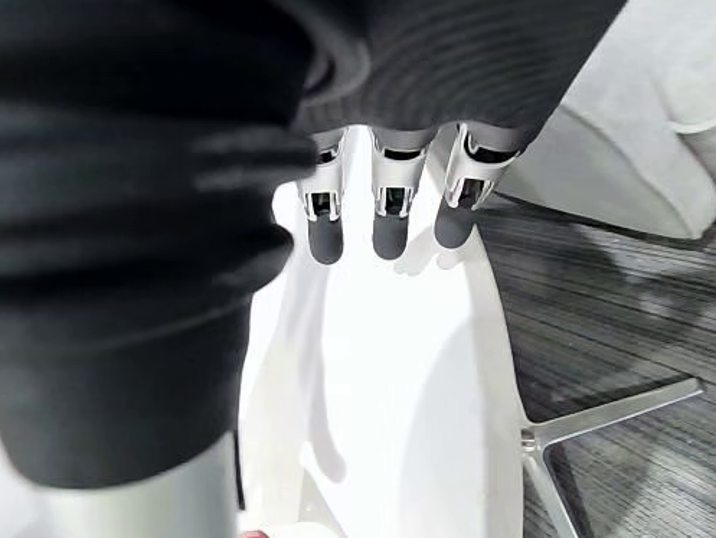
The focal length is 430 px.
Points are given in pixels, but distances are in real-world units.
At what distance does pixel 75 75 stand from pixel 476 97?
0.194ft

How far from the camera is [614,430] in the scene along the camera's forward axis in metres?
0.592

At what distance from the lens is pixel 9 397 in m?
0.051

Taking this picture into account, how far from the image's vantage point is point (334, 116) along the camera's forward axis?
7.3 cm

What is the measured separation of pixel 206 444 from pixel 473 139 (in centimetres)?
8.5

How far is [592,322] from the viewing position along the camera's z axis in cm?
64.7

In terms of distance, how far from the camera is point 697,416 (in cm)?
52.4

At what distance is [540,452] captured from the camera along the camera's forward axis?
2.048 feet

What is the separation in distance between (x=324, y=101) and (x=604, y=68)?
1.055 ft

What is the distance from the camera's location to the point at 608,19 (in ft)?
0.213

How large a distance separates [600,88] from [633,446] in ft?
1.611

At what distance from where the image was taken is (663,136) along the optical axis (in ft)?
1.048

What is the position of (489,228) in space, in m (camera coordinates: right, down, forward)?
(0.250, -0.077, 0.830)

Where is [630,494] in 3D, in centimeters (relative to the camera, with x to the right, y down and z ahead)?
(36.0, 29.7, 55.9)

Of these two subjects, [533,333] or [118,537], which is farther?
[533,333]

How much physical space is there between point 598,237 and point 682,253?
0.114m

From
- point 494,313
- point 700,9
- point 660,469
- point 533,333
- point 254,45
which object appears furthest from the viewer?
point 533,333

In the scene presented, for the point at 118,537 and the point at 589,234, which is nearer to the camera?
the point at 118,537

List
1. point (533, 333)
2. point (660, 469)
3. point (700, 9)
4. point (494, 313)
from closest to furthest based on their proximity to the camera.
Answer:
point (494, 313) < point (700, 9) < point (660, 469) < point (533, 333)

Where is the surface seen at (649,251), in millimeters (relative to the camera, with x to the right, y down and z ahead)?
(409, -24, 609)

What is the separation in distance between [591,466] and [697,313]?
252mm

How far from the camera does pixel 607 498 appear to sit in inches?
22.80

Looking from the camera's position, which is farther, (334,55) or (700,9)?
(700,9)
